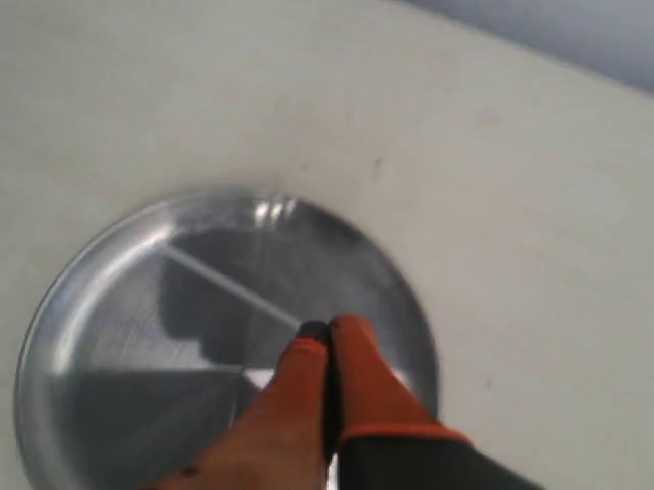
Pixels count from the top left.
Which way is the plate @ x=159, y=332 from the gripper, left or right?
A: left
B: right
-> A: left
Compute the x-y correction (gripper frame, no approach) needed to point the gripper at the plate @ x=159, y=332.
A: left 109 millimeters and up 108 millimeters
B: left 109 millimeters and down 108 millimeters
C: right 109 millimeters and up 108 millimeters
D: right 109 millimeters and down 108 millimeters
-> B: left 109 millimeters and down 108 millimeters
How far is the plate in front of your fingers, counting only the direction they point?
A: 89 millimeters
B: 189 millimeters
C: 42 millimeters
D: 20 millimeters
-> B: 189 millimeters
